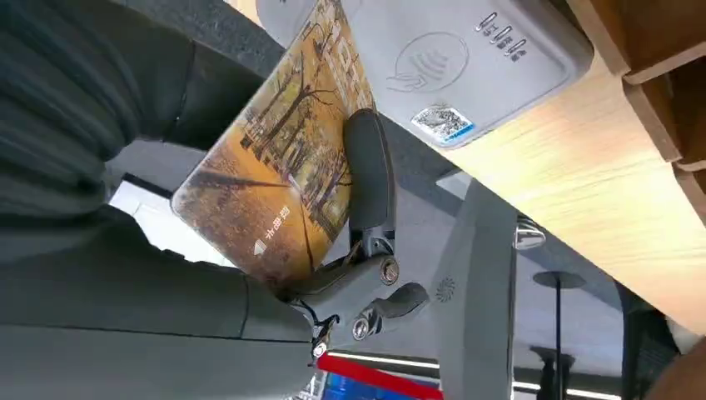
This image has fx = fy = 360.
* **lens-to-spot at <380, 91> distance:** 17.1 cm
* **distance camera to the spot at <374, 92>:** 17.3 cm
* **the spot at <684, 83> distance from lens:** 9.9 cm
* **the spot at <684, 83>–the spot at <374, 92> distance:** 11.2 cm
